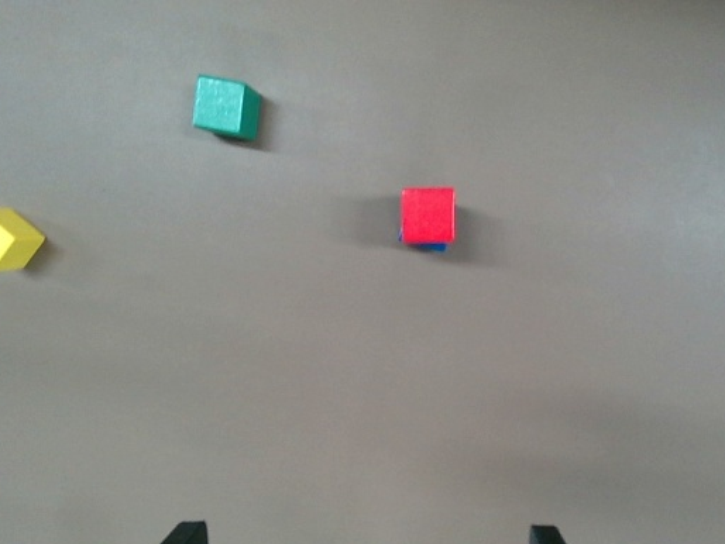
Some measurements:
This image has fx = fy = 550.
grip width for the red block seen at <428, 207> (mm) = 49
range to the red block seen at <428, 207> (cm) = 51.5
